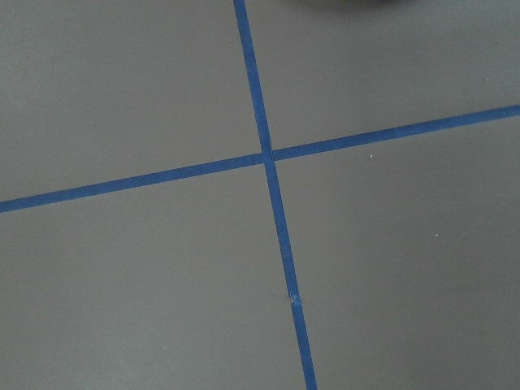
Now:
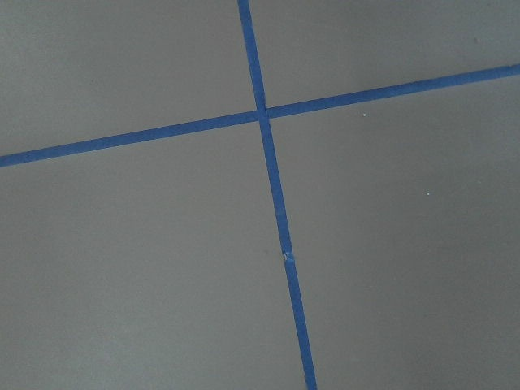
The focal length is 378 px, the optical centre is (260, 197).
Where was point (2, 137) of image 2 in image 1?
[5, 182]
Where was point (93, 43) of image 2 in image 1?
[95, 87]
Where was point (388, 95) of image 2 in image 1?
[395, 136]
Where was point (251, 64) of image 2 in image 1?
[255, 107]
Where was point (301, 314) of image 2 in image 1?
[309, 357]
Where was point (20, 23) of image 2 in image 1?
[22, 68]
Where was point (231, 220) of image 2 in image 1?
[236, 263]
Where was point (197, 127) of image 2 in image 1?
[201, 171]
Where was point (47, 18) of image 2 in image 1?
[49, 62]
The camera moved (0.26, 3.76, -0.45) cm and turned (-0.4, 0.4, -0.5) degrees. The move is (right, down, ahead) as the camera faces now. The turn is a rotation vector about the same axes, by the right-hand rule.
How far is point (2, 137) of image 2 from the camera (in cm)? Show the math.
Same point in image 1: (5, 182)
Lens distortion: small
Corrected for the turn = (5, 182) rotated by (0.4, -0.4, 0.5) degrees = (1, 177)
Parallax in y = 177 - 137 = 40 px
Pixels from centre = 177 - 197 = -20 px
Depth = (focal length * move down - pixels from centre * move ahead) / parallax = (378 * 3.76 - (-20) * (-0.45)) / 40 = (1421.28 - 9) / 40 = 1412.28 / 40 = 35.3 cm
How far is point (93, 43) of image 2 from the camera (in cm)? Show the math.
Same point in image 1: (95, 87)
Lens distortion: small
Corrected for the turn = (95, 87) rotated by (0.4, -0.4, 0.5) degrees = (92, 82)
Parallax in y = 82 - 43 = 39 px
Pixels from centre = 82 - 197 = -115 px
Depth = (focal length * move down - pixels from centre * move ahead) / parallax = (378 * 3.76 - (-115) * (-0.45)) / 39 = (1421.28 - 51.75) / 39 = 1369.53 / 39 = 35.1 cm
